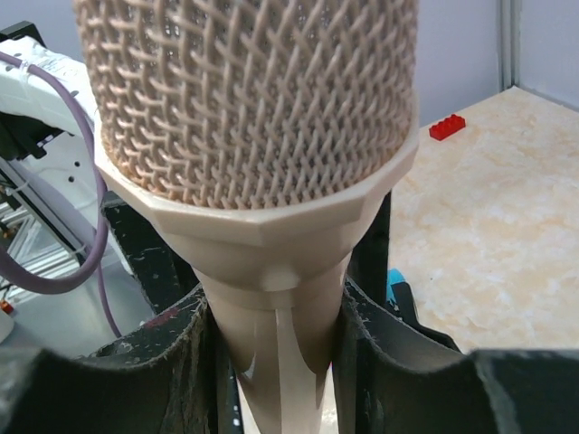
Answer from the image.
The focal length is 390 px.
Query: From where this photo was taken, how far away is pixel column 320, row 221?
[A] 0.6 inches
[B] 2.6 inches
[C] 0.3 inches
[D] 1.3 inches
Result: B
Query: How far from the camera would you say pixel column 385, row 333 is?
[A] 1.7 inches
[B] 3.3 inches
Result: B
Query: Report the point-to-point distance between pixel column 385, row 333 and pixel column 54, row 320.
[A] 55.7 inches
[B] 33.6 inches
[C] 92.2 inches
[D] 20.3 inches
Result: B
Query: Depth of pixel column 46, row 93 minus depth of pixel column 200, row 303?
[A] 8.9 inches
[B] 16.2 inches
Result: A
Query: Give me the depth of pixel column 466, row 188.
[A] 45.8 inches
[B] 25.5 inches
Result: B
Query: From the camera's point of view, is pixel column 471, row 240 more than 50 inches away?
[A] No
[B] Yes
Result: A
